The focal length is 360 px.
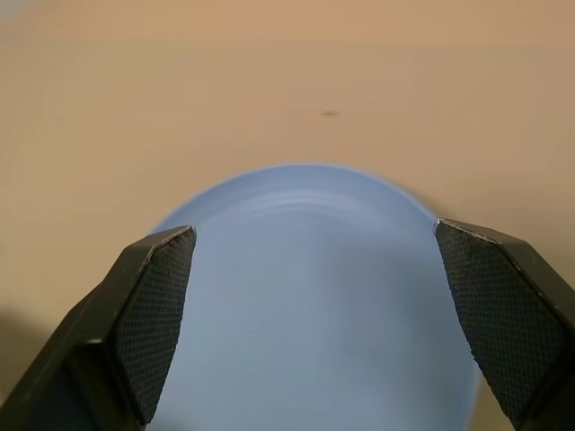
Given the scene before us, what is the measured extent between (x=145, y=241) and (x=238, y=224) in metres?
0.16

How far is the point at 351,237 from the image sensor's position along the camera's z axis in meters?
0.21

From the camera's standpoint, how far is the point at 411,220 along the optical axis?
0.20 metres

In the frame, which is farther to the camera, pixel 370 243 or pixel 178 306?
pixel 370 243

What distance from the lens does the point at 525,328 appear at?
65mm

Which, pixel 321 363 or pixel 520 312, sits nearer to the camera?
pixel 520 312

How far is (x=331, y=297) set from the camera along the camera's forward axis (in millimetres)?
193

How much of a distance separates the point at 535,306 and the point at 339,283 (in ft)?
0.45

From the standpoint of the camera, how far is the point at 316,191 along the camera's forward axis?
9.34 inches

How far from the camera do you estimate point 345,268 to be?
0.662 feet

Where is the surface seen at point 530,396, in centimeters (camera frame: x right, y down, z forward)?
(4.5, 3.4, 6.4)

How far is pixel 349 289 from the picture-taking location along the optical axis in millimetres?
192

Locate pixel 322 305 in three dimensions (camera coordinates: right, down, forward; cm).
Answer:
(2.1, 5.0, 19.1)

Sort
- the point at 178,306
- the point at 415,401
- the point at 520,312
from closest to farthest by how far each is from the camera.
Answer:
the point at 520,312 → the point at 178,306 → the point at 415,401

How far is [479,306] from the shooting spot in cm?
7.9

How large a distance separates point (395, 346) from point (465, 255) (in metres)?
0.09

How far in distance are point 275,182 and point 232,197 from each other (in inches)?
1.26

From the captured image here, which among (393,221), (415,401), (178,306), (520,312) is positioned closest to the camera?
(520,312)

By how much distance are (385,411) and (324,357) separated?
0.118 feet

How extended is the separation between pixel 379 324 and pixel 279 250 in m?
0.08

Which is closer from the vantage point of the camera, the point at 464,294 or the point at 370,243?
the point at 464,294

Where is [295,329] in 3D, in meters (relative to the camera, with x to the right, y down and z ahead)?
(0.006, 0.061, 0.186)

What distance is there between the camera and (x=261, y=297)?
20.4 centimetres
